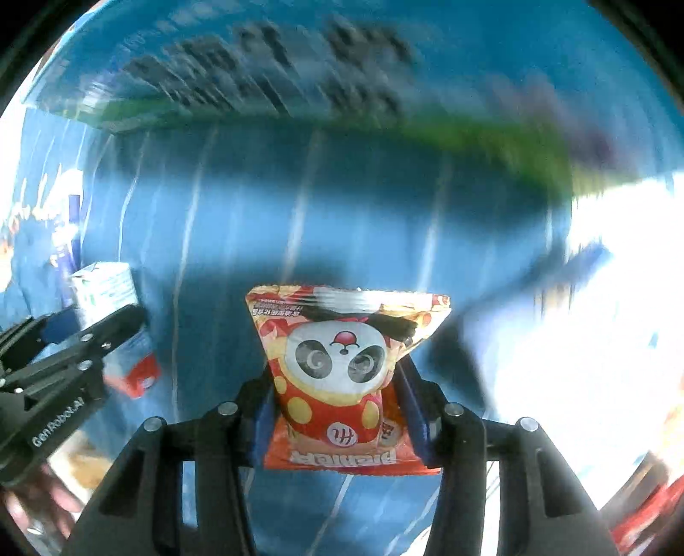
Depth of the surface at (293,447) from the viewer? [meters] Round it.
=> Approximately 0.09 meters
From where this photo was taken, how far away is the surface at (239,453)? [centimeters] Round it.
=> Approximately 6 centimeters
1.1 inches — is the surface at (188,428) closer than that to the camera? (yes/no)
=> No
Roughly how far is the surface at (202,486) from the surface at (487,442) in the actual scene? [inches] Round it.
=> Approximately 3 inches
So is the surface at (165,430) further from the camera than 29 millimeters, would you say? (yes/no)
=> Yes
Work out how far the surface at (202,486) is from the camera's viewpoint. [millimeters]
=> Approximately 44 millimeters
